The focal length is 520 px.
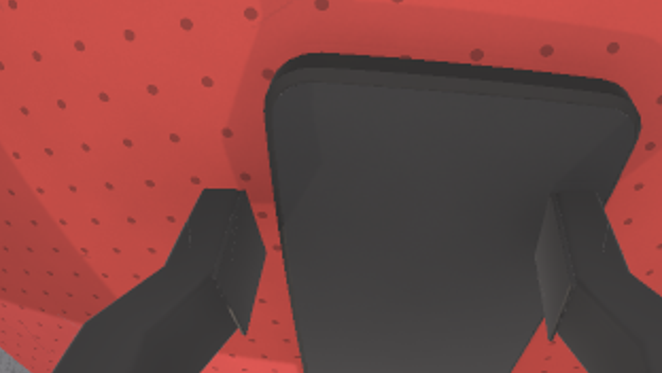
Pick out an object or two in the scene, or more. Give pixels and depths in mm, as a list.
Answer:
- phone (427, 215): 108 mm

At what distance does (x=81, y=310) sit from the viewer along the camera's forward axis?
0.596ft

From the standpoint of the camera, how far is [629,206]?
0.366 ft

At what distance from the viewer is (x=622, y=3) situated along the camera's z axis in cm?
7.6

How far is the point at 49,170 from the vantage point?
0.125 meters

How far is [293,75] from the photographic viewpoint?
8.8 cm

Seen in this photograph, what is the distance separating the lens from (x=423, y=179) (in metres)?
0.101

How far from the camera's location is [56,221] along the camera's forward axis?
5.57 inches

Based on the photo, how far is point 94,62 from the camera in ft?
0.325
